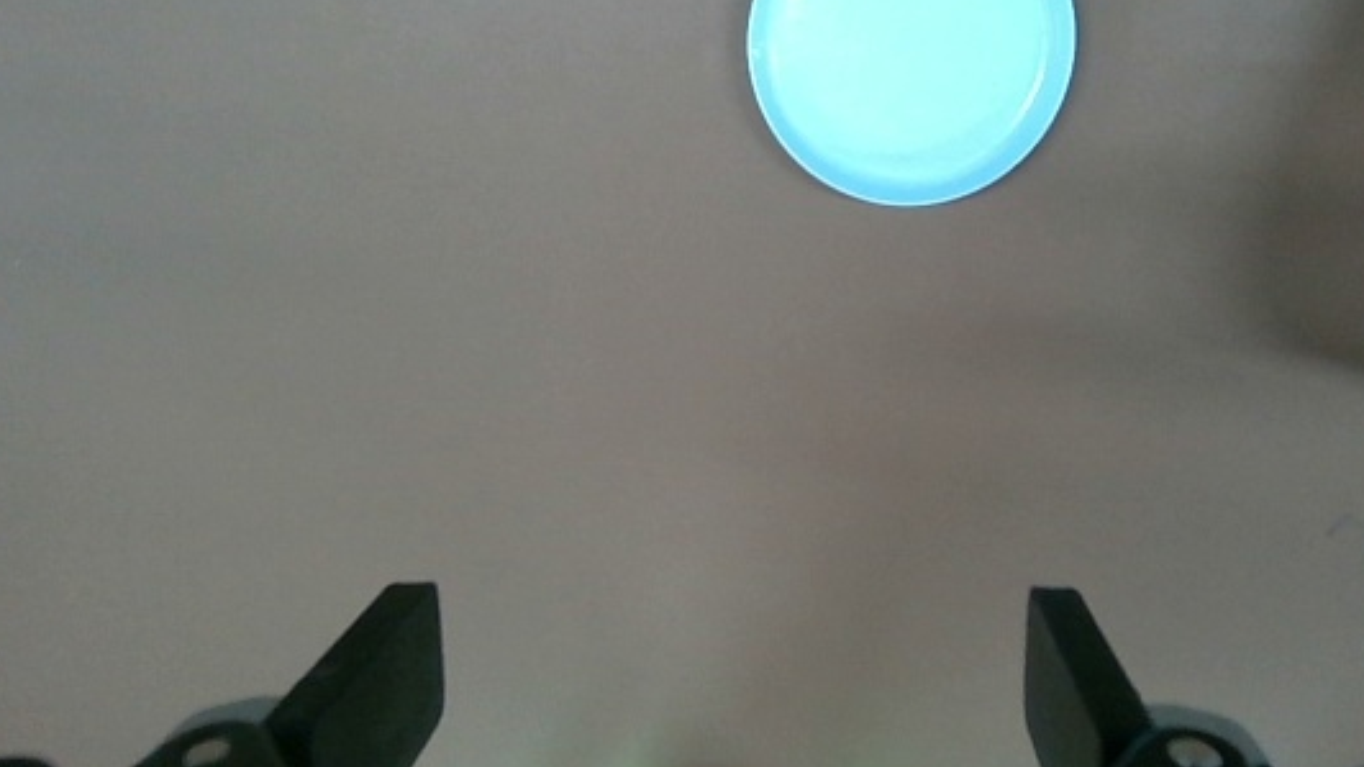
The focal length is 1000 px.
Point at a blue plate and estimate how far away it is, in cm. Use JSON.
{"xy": [916, 19], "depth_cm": 57.4}
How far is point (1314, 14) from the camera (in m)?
0.56
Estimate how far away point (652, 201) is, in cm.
61.7
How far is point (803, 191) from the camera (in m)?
0.61
